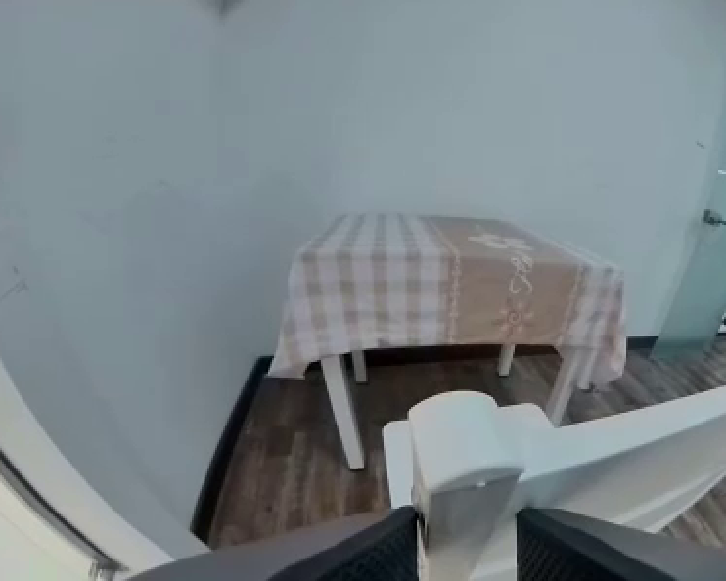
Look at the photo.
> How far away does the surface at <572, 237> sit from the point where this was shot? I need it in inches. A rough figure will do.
48 in.
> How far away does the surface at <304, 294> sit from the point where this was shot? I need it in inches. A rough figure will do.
26 in.
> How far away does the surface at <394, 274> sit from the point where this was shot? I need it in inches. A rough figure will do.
25 in.
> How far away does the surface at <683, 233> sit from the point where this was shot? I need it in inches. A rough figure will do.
45 in.
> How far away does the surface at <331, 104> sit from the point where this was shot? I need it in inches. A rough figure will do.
44 in.
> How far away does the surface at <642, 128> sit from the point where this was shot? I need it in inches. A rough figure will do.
39 in.
